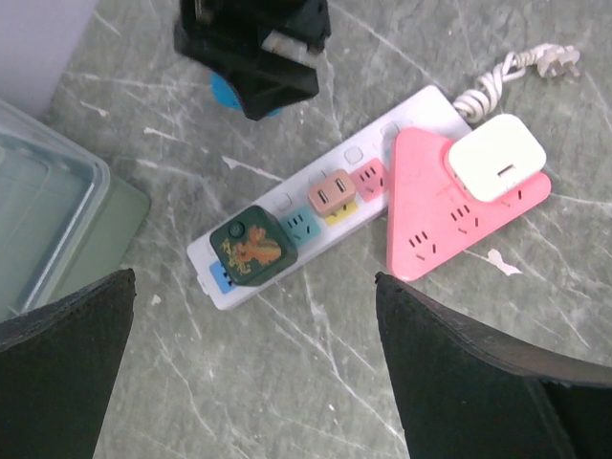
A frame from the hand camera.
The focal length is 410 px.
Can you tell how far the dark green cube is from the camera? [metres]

0.357 meters

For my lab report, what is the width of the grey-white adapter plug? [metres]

0.068 meters

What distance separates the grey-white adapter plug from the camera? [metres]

0.330 meters

